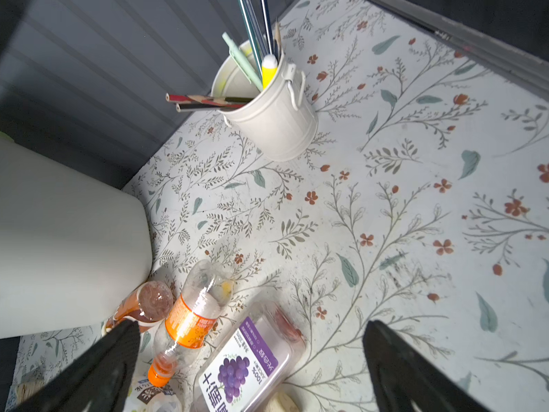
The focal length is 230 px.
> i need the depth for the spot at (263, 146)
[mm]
I'd say 303 mm.
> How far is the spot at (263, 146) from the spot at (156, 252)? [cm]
My estimate is 27.9 cm.
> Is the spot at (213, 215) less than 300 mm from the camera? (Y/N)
N
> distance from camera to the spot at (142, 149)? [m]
The depth is 0.534 m.
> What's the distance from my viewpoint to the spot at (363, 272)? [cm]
24.7 cm from the camera.
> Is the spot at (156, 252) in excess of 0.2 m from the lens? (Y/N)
Y
